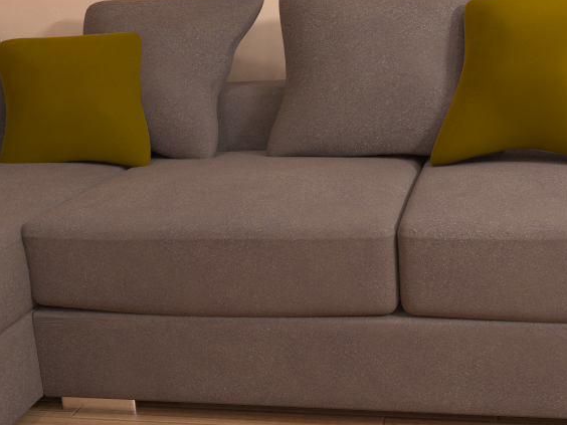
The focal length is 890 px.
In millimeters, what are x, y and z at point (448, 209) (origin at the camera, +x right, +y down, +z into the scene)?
(403, -8, 2172)

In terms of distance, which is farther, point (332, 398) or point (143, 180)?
point (143, 180)

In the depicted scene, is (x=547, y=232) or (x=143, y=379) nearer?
(x=547, y=232)

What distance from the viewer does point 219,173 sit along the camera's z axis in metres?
2.64

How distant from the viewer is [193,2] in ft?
10.6

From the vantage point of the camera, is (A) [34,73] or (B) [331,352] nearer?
(B) [331,352]

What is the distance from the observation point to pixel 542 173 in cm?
236

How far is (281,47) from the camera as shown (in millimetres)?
3540

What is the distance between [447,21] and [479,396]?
1206mm

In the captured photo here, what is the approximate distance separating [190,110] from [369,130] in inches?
25.6

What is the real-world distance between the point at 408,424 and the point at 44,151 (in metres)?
1.55

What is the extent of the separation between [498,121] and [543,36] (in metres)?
0.26

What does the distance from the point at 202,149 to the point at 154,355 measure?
88 cm

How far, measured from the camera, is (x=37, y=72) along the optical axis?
3059 millimetres

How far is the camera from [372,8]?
2.83 m

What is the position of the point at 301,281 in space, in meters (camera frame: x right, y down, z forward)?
(0.04, 0.17, 2.20)

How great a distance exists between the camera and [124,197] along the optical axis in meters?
2.50

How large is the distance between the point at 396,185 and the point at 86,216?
33.1 inches

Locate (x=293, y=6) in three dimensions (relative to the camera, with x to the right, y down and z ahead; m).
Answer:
(0.03, -0.69, 2.98)

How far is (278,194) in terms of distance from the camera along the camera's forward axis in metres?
2.37

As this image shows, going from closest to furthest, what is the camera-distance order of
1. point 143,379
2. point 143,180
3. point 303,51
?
point 143,379 < point 143,180 < point 303,51

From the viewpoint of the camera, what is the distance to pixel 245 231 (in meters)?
2.21

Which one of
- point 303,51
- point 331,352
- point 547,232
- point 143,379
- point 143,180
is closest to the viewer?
point 547,232
